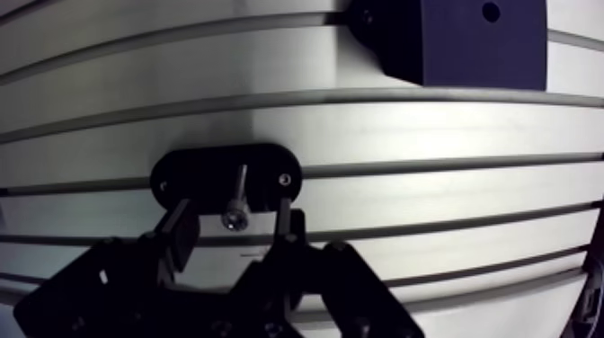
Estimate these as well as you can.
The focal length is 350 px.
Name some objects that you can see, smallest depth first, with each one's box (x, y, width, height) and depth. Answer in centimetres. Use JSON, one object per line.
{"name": "dark purple block", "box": [347, 0, 200, 90], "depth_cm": 13.4}
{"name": "metal bolt", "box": [222, 165, 26, 66], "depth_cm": 18.5}
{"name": "black oval plate", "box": [150, 144, 152, 71], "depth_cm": 22.1}
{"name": "metal bolt", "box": [279, 173, 13, 14], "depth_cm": 22.2}

